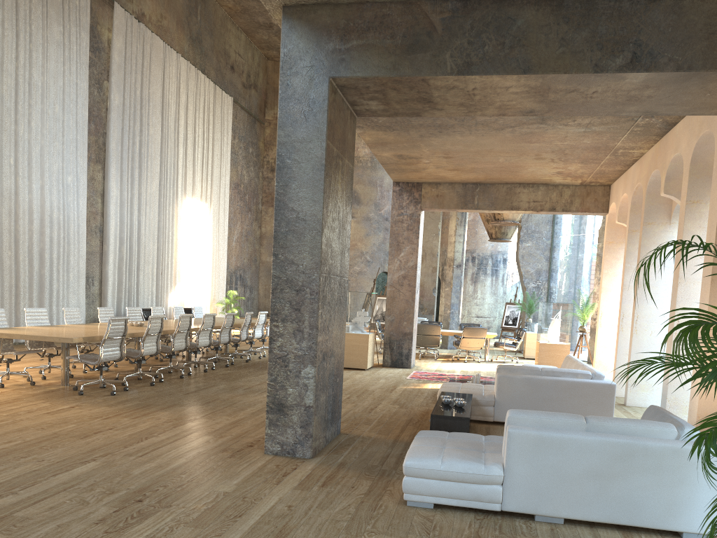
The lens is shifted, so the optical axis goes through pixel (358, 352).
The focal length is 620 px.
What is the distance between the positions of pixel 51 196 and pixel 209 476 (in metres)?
11.8

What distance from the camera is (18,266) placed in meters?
13.2

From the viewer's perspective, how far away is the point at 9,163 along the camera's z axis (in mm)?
12758

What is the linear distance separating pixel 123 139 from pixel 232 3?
28.3 feet

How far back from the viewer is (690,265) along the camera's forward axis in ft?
24.0

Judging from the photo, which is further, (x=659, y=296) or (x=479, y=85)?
(x=659, y=296)

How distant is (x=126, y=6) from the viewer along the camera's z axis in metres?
16.6

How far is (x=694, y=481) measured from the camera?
3936mm

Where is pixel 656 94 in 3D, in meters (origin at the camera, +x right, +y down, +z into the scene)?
(2.49, -2.15, 5.15)

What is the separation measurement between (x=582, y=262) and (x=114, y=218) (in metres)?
18.7

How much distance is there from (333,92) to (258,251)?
22632mm

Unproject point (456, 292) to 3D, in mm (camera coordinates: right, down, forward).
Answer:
(2972, -1818, 18726)

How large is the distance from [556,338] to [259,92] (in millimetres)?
17229

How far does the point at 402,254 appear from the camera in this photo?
12.8m

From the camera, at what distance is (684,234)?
730 cm

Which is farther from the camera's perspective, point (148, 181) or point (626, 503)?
point (148, 181)

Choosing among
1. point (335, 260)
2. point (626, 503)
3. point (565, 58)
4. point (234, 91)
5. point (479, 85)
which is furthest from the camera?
point (234, 91)

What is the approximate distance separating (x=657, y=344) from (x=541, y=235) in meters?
9.71

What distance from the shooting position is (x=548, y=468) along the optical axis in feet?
13.5

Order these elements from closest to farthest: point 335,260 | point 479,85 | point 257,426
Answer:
point 479,85
point 335,260
point 257,426

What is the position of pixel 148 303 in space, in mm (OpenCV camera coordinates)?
(-6278, -1453, 18421)

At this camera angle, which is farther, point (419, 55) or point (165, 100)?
point (165, 100)

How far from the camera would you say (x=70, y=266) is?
14.8 metres
